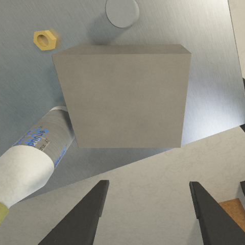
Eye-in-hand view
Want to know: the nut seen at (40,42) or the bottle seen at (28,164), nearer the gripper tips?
bottle
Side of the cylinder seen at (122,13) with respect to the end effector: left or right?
left
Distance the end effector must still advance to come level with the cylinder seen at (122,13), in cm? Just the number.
13.3
